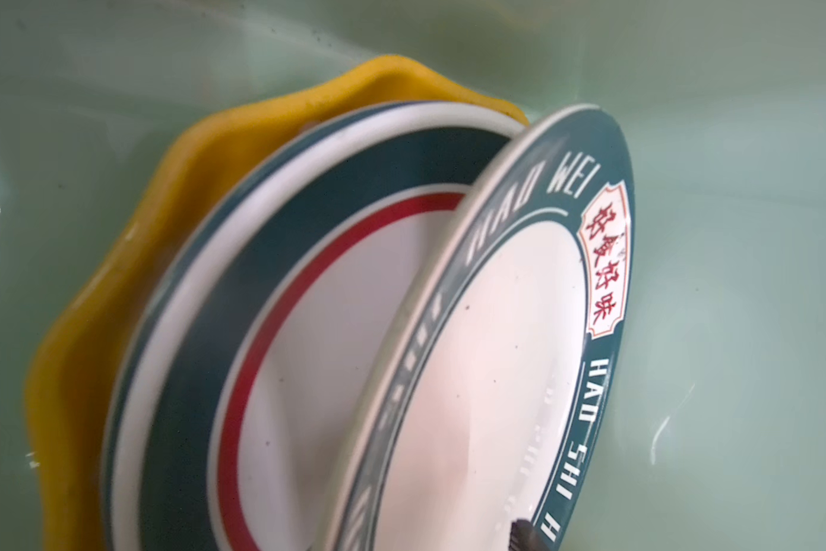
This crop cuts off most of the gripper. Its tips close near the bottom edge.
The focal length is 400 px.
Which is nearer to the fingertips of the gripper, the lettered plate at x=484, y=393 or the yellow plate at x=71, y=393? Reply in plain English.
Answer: Closer one's the lettered plate.
